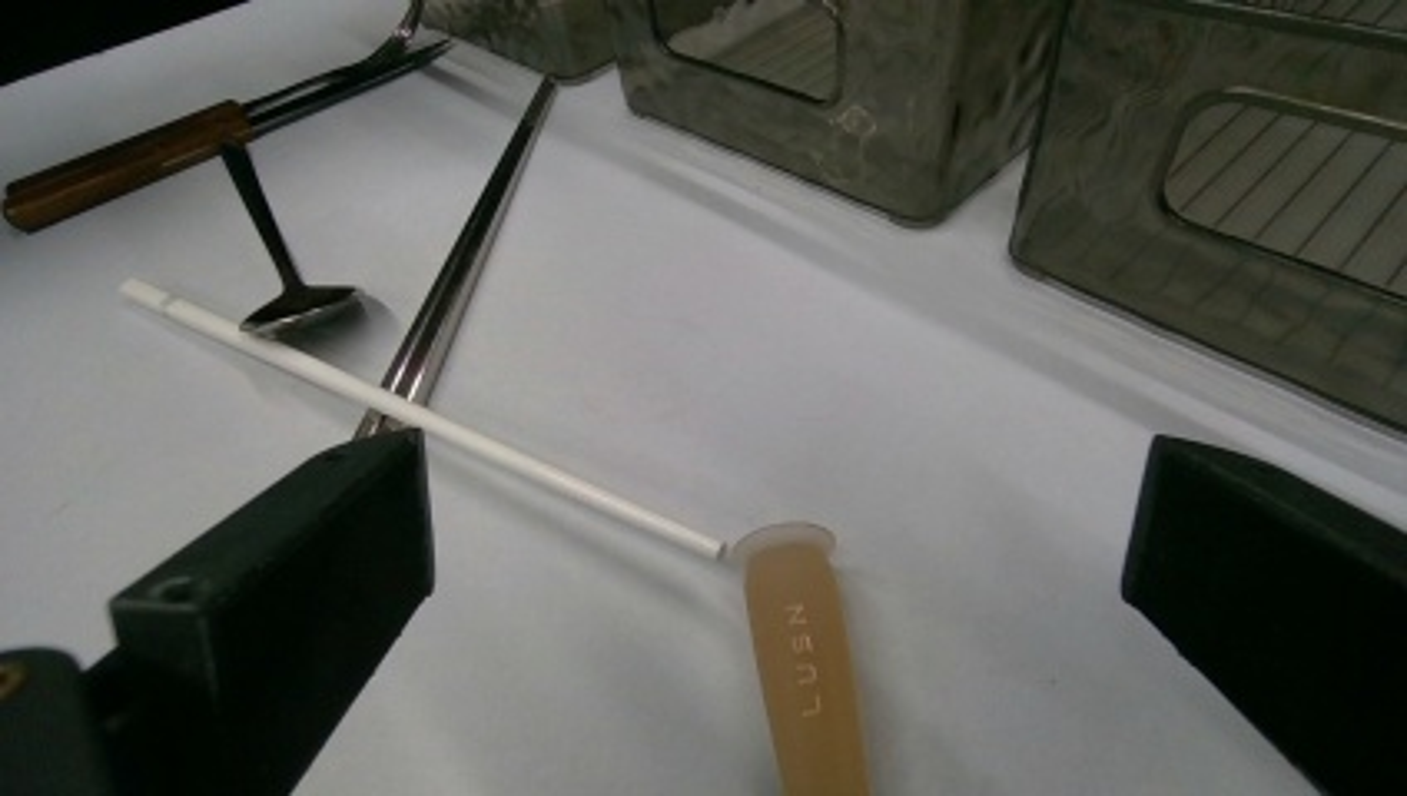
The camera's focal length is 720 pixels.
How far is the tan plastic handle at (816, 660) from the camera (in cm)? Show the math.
Actual size ≈ 1.6 cm
Edges: (760, 670), (849, 655)
Apparent size = √((849 − 760)² + (670 − 655)²) = 90 px
Depth = focal length × actual size / apparent size = 720 × 1.6 / 90 = 12.8 cm
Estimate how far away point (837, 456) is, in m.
0.172
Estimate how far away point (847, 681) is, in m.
0.125
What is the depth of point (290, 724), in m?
0.063
